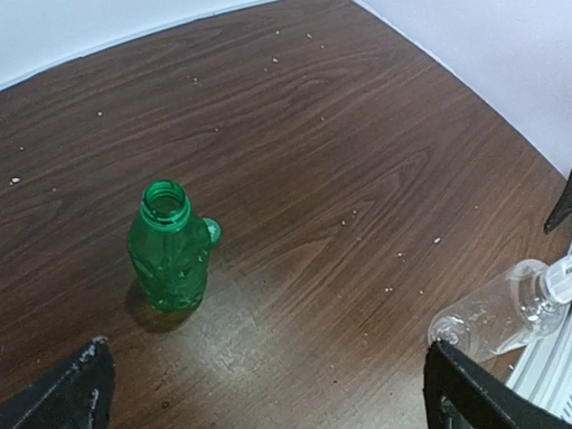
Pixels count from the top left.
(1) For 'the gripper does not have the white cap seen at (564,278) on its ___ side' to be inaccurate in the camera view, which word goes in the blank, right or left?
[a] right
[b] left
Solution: a
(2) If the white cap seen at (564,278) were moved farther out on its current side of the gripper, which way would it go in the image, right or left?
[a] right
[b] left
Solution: a
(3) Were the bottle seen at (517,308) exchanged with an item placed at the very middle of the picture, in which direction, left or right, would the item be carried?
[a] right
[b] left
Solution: a
